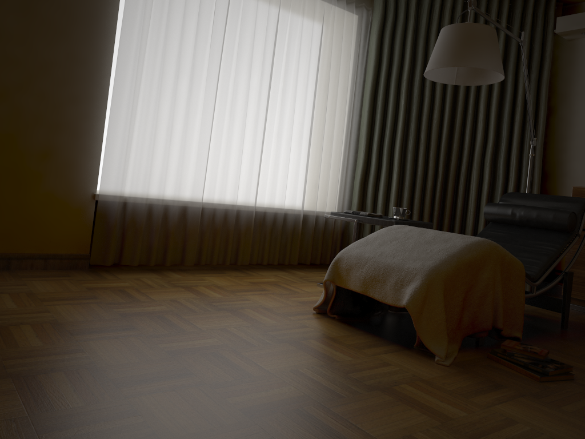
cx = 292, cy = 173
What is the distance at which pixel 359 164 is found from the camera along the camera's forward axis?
173 inches

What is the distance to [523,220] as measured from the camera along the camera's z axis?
3236mm

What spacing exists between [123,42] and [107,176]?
2.77 ft

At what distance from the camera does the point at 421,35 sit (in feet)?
14.2

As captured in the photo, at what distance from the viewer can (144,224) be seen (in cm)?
328

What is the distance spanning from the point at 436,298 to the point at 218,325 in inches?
38.3

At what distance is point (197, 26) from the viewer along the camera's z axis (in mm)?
3433

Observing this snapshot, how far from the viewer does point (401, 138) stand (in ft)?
14.1

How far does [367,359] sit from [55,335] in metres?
1.22

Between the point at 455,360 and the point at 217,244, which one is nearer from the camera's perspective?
the point at 455,360

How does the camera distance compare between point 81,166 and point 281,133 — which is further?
point 281,133

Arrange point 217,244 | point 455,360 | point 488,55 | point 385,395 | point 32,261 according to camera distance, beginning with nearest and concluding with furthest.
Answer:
point 385,395, point 455,360, point 488,55, point 32,261, point 217,244

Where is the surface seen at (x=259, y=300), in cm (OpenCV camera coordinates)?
(-19, 71, 285)

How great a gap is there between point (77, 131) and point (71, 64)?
408 mm

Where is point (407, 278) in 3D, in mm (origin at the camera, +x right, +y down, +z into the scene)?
(514, 466, 2263)

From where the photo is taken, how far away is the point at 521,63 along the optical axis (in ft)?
13.9

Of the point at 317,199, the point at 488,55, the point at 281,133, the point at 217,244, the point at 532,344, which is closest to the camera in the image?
the point at 532,344

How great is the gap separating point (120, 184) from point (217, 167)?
71 cm

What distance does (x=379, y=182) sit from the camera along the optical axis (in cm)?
439

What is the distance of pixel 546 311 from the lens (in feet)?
11.4

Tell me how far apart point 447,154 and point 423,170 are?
284 millimetres

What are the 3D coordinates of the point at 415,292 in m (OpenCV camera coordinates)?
(0.53, 0.51, 2.17)

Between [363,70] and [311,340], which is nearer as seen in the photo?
[311,340]
